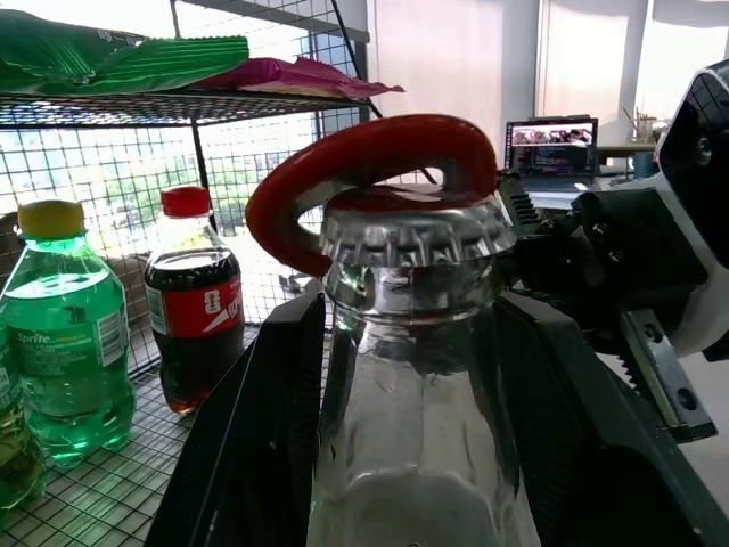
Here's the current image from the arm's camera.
**Question:** Where along the depth axis is the crown cap at pixel (416, 231), counting from the camera? Report lengths in meters. Just the number.
**Answer:** 0.072

**Question:** Report the depth difference of pixel (362, 89) with respect to pixel (80, 231). Report lengths in meters. Just the number.
**Answer:** 0.060

**Question:** Of pixel (674, 179) and pixel (363, 160), is the latter farther from the camera? Reply YES or NO.
**Answer:** NO

**Question:** depth from camera for pixel (6, 336)
Report lengths in meters. Just the number.
**Answer:** 0.231

